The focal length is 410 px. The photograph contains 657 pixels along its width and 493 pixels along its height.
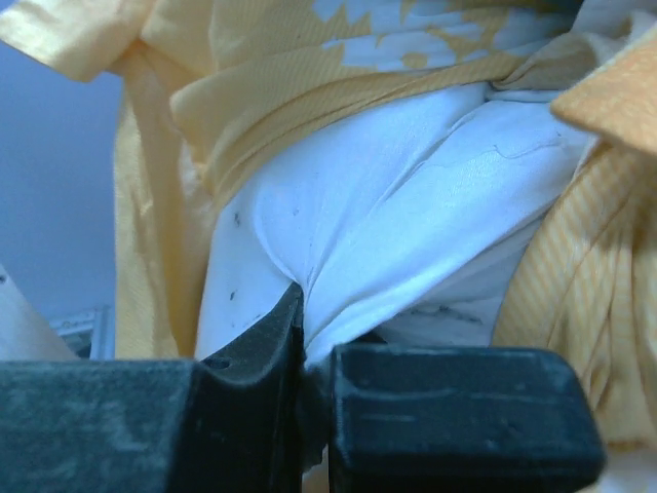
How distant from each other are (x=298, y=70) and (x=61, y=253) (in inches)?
21.65

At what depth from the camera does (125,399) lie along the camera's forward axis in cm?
3.4

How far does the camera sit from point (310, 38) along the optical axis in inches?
6.22

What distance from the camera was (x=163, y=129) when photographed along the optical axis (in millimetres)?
208

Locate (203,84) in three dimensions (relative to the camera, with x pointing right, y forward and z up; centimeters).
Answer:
(-6.2, 18.6, 7.4)

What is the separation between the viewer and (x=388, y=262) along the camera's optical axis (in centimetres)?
10.8

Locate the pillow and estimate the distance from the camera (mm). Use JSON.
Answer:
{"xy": [411, 216], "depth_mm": 116}

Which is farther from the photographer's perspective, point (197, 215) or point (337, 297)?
point (197, 215)

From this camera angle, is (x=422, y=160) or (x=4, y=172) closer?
(x=422, y=160)

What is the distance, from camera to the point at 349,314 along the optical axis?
103 millimetres

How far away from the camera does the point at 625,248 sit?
10.0 cm

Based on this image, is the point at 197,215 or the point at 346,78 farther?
the point at 197,215

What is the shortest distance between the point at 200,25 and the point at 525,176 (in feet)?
0.508

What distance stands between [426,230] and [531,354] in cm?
7.1

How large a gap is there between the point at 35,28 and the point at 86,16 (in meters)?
0.025

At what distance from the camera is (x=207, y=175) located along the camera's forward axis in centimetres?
21.0

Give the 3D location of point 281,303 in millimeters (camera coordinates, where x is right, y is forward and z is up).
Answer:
(-16, 122, -18)

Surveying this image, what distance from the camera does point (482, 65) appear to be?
0.141m

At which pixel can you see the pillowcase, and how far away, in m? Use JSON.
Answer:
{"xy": [258, 114], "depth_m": 0.177}
